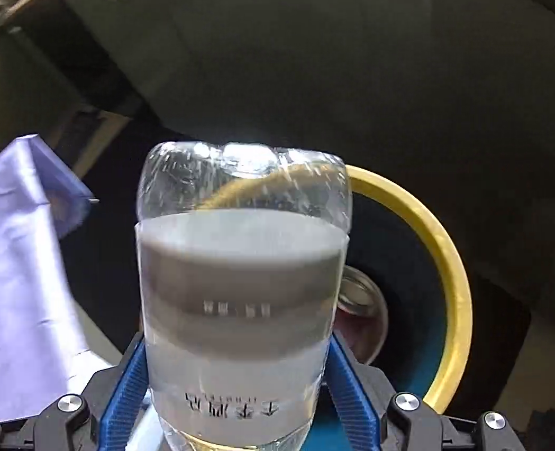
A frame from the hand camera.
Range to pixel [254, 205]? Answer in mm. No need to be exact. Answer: 84 mm
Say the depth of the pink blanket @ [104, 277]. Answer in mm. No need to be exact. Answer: I don't see any pink blanket in this image.
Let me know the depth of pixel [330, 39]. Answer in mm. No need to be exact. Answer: 429 mm
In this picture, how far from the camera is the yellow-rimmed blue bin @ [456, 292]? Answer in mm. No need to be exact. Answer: 190 mm
